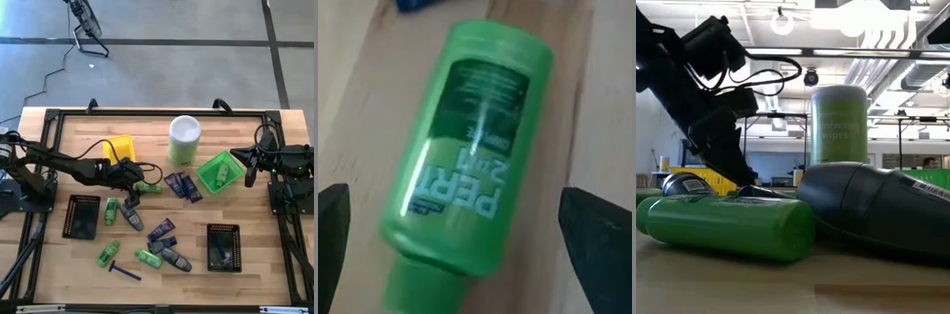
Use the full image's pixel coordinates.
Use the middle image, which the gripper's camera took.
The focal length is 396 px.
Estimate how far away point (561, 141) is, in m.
0.148
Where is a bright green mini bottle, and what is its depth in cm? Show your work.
Pixel: (468, 163)
Edge pixels: (403, 157), (519, 191)
Span in the image = √((519 - 403)² + (191 - 157)²) = 121 px
Real span ≈ 3.7 cm
Depth = focal length · real span / span in the image = 396 · 3.7 / 121 = 12.1 cm
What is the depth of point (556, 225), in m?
0.138
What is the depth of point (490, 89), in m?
0.125
